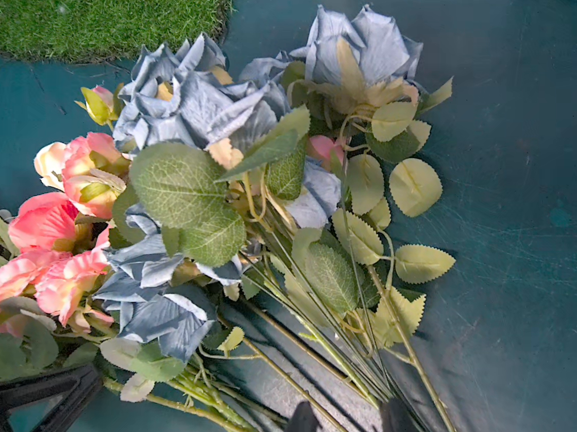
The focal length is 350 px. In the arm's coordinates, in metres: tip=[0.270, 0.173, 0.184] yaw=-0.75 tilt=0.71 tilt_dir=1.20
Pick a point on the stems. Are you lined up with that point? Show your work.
Stems: pixel (383, 376)
Spot straight below the gripper: (409, 351)
Gap right in the image ≈ -0.020 m
Gap up in the image ≈ -0.018 m
Image right, in the arm's axes = (cos(yaw), sin(yaw)) = (cos(-0.75), sin(-0.75)) = (0.732, -0.682)
Image up, in the arm's axes = (-sin(yaw), cos(yaw)) = (0.682, 0.732)
Move = gap right × image right + gap up × image up = -0.020 × (0.732, -0.682) + (-0.018) × (0.682, 0.732) = (-0.027, 0.000) m
Target = tip + move = (0.270, 0.173) + (-0.027, 0.000) = (0.243, 0.173) m
Length of the move = √((-0.027)² + 0.000²) = 0.027 m
Lined up (within 0.02 m)? 0.027 ≥ 0.02, so no
